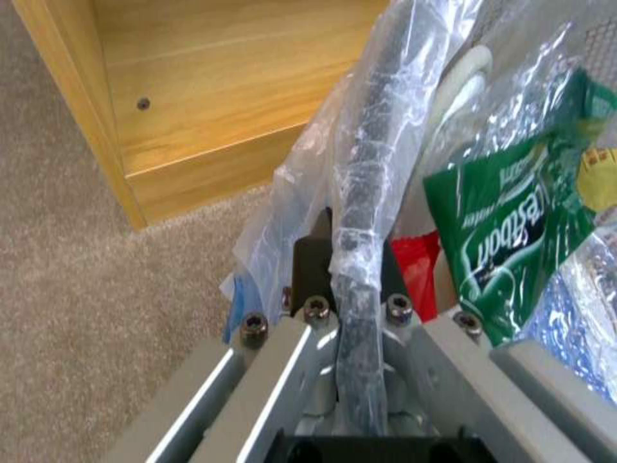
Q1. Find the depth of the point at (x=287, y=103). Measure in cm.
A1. 39.5 cm, roughly.

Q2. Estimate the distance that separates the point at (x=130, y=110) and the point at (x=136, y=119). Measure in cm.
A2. I get 1.2 cm.

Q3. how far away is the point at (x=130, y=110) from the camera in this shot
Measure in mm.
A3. 353 mm or so.

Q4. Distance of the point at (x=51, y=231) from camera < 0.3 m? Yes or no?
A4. No.

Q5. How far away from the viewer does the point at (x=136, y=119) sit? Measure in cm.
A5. Somewhere near 35.1 cm.

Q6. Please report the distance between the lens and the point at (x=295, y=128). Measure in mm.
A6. About 388 mm from the camera.

